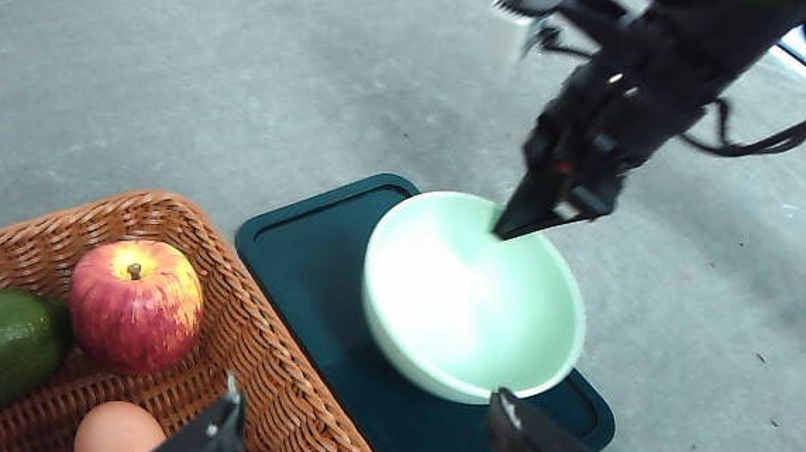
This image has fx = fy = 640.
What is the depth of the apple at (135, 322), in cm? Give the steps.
Physical span ≈ 7.6 cm
Edges: (135, 240), (135, 373)
Span in the image = 373 - 240 = 133 px
Distance from the camera = focal length × physical span / span in the image = 640 × 7.6 / 133 = 36.6 cm
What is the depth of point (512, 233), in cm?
43.0
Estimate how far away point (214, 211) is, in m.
0.492
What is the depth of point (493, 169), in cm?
59.8
